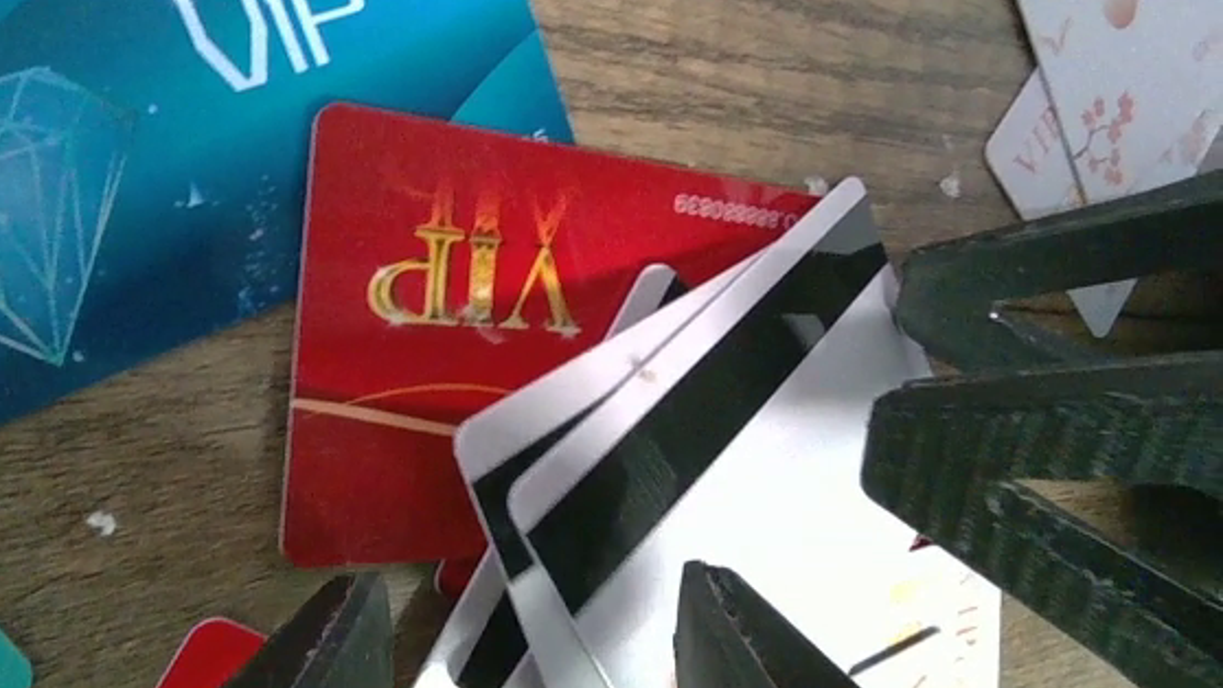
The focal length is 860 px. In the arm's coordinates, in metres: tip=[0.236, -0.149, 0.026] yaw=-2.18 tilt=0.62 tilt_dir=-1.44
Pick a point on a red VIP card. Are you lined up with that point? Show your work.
Red VIP card: pixel (218, 649)
Where the gripper would land, going straight down: (502, 595)
Offset right in the image ~ -0.031 m
Offset up in the image ~ -0.005 m
Image right, in the arm's axes = (cos(yaw), sin(yaw)) = (cos(-2.18), sin(-2.18)) = (-0.572, -0.820)
Image up, in the arm's axes = (-sin(yaw), cos(yaw)) = (0.820, -0.572)
Move = offset right * image right + offset up * image up = -0.031 * (-0.572, -0.820) + (-0.005) * (0.820, -0.572) = (0.014, 0.028) m
Target = tip + move = (0.236, -0.149) + (0.014, 0.028) = (0.250, -0.121) m
Distance to move = sqrt(0.014**2 + 0.028**2) = 0.031 m
Lined up (within 0.02 m)? 0.031 >= 0.02, so no
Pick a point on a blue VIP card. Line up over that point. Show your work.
Blue VIP card: pixel (90, 27)
Where the gripper would land, going straight down: (502, 595)
Offset right in the image ~ -0.042 m
Offset up in the image ~ 0.064 m
Image right, in the arm's axes = (cos(yaw), sin(yaw)) = (cos(-2.18), sin(-2.18)) = (-0.572, -0.820)
Image up, in the arm's axes = (-sin(yaw), cos(yaw)) = (0.820, -0.572)
Move = offset right * image right + offset up * image up = -0.042 * (-0.572, -0.820) + 0.064 * (0.820, -0.572) = (0.077, -0.002) m
Target = tip + move = (0.236, -0.149) + (0.077, -0.002) = (0.313, -0.151) m
Distance to move = sqrt(0.077**2 + (-0.002)**2) = 0.077 m
Already lined up (within 0.02 m)? 0.077 >= 0.02, so no
